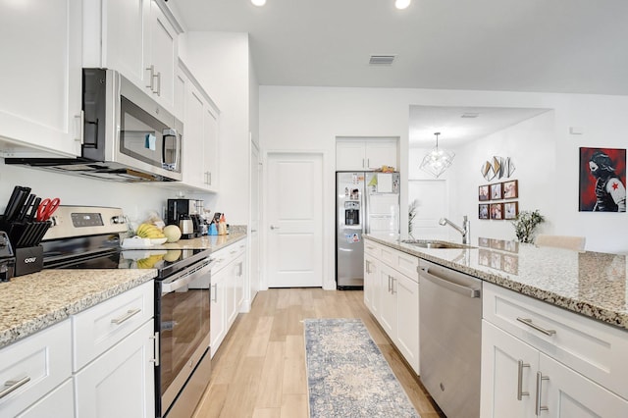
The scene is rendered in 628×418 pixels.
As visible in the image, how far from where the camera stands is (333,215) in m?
4.36

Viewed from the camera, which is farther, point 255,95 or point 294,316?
point 255,95

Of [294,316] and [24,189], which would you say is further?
[294,316]

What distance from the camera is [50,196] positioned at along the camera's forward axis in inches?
55.1

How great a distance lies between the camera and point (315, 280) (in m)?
4.38

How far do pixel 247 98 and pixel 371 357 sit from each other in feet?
9.36

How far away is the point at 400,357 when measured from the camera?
2.21 metres

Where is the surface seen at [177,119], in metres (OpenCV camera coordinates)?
(-0.91, -0.60, 1.96)

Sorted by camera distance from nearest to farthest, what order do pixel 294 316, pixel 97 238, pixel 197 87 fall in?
pixel 97 238 < pixel 197 87 < pixel 294 316

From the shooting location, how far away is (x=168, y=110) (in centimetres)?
184

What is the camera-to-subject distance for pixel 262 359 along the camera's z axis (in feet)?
7.24

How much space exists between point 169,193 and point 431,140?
6230mm

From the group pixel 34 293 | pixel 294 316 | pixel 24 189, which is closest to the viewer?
pixel 34 293

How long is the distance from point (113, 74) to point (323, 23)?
7.93ft

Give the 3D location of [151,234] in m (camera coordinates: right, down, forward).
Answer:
(-1.10, 0.17, 1.99)

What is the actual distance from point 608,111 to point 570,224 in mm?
1989

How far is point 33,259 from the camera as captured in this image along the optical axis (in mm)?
1034

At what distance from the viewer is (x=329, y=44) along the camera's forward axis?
3.38m

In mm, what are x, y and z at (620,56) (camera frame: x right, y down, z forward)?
(3823, -1902, 3672)

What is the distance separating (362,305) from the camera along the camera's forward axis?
3.51 m

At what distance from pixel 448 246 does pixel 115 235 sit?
7.50ft

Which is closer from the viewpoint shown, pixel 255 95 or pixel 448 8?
pixel 448 8

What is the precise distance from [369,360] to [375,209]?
2.43m
